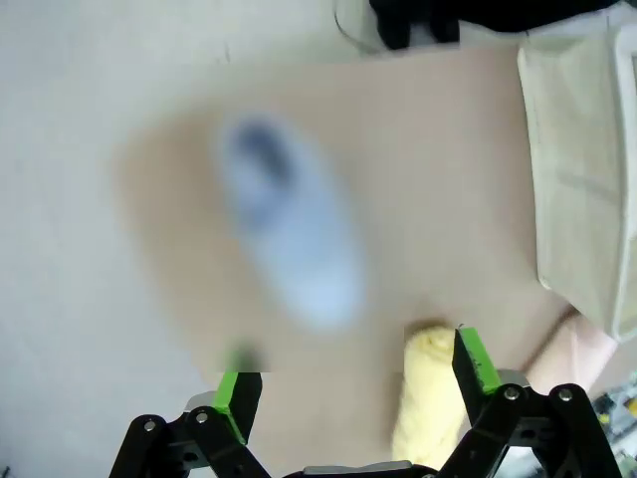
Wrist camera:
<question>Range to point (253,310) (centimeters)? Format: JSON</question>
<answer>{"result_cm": 34.9}</answer>
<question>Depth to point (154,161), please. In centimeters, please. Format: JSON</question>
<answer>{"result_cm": 28.3}</answer>
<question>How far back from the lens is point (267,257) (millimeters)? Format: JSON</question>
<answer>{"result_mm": 334}</answer>
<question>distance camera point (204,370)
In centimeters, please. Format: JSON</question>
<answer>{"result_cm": 36.0}</answer>
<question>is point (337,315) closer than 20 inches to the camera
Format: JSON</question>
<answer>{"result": true}</answer>
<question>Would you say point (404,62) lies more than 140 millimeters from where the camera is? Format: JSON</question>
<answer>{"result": true}</answer>
